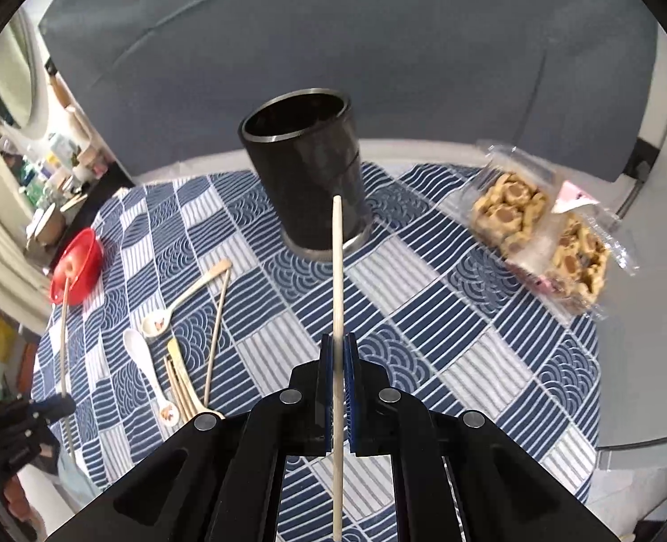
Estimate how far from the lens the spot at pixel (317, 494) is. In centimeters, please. About 19 centimeters.
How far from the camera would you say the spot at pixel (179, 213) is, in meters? About 0.43 meters.
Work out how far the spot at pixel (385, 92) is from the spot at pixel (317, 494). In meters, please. About 0.50 meters.
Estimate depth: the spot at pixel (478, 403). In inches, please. About 8 inches.
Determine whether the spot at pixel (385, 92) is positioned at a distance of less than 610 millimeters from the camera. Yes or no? Yes.
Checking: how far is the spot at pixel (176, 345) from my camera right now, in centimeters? About 29 centimeters.
